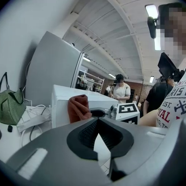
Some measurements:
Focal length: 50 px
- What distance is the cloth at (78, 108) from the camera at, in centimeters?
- About 15.5 centimeters.
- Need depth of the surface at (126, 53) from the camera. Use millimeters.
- About 1828 millimeters.
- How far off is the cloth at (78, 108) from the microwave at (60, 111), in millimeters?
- About 62 millimeters.
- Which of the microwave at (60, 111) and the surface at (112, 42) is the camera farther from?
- The surface at (112, 42).
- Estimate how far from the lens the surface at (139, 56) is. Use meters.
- About 1.479 meters.
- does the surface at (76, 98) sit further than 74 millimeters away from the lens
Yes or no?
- Yes.
